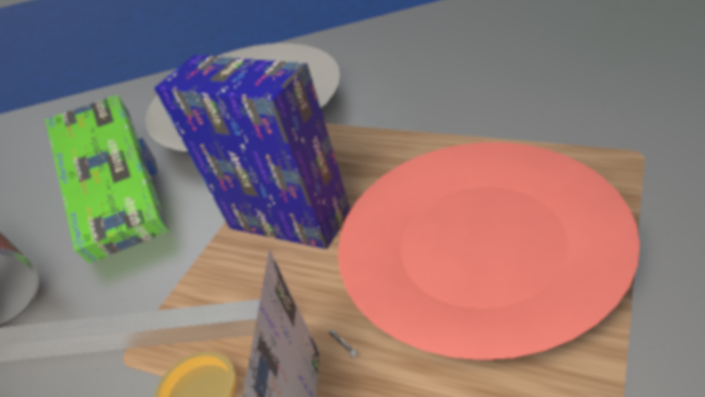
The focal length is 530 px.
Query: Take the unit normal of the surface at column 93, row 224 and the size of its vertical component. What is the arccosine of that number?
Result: about 15°
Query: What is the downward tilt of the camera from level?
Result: about 40°
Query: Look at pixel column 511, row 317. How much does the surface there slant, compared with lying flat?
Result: about 17°
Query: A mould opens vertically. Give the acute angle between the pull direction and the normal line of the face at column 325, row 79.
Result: about 24°
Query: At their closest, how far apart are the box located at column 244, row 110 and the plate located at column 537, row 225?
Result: about 0.01m
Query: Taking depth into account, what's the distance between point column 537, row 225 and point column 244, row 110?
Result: about 0.24m
